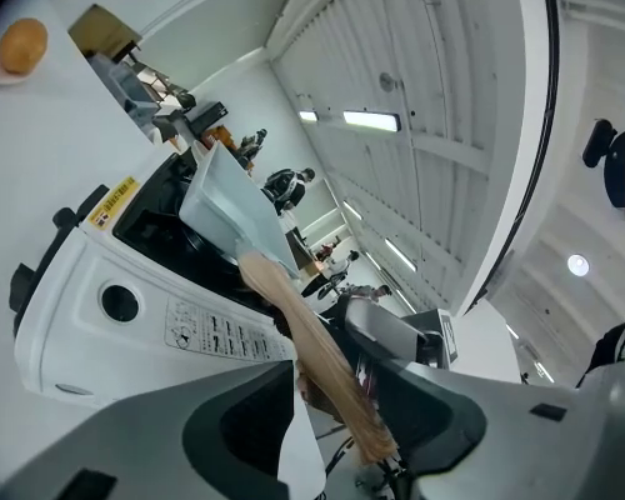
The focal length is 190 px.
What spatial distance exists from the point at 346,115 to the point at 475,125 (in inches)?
73.15

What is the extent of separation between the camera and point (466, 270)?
2.10m

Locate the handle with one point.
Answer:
(311, 346)

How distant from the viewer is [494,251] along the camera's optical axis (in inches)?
65.76

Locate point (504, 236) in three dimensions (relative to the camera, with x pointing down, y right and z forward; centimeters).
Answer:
(-19.8, 219.5, 153.3)

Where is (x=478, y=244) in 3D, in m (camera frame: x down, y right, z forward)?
(-0.095, 1.852, 1.652)

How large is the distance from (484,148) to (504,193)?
502mm

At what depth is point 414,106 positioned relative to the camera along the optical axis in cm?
167.1

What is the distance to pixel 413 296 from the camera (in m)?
5.68

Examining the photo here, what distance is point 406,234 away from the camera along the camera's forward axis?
392.3 centimetres

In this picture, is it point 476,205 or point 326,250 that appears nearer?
point 476,205

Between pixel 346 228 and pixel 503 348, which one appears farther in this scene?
pixel 346 228

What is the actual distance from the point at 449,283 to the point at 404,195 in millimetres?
2072

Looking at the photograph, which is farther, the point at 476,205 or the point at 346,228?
the point at 346,228

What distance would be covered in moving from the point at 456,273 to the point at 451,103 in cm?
271.3

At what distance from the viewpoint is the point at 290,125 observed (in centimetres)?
523.0

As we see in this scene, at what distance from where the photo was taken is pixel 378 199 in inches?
173.48

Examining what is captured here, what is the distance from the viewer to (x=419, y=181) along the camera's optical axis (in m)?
2.50
